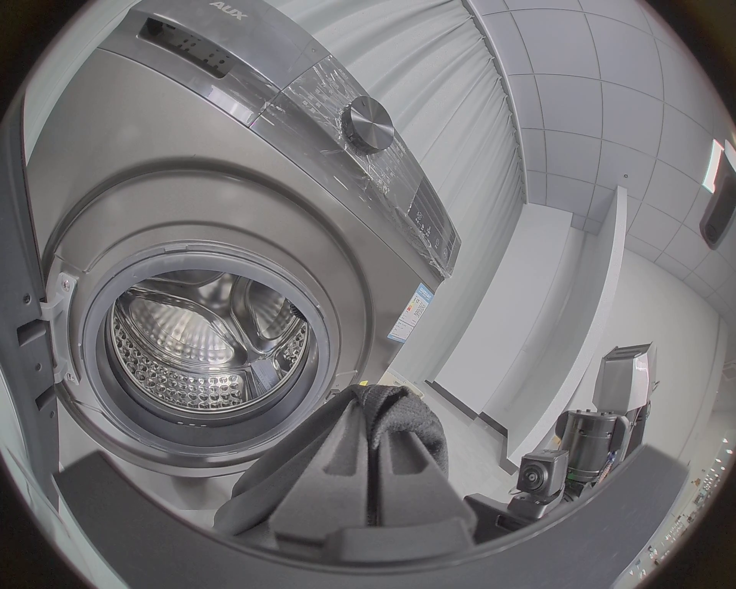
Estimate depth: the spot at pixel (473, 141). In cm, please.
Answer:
107.0 centimetres or so.
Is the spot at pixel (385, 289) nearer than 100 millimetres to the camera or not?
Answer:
no
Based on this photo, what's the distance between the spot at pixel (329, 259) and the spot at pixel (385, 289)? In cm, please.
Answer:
Approximately 9.9 centimetres.
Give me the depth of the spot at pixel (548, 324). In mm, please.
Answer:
1845 millimetres from the camera.
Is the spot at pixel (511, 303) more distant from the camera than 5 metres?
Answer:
no
